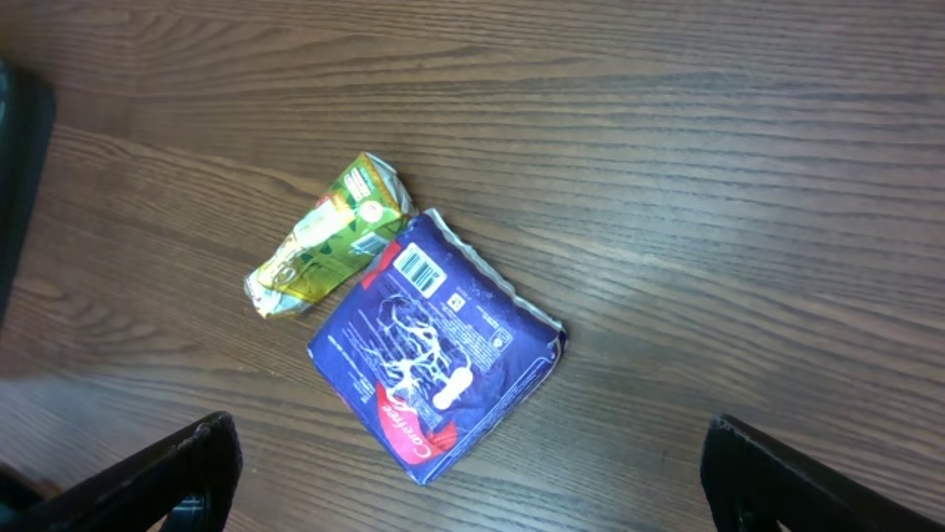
Quick one: the barcode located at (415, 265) relative to the gripper fingertips, in cm, axes x right, y down, z forward?
(-3.2, -3.4, 19.7)
Could you estimate how far the purple packet is from the gripper's fingertips in each direction? Please give signed x, y, z in cm, where the axes are x right, y down, z forward.
(-2.0, 1.5, 18.9)
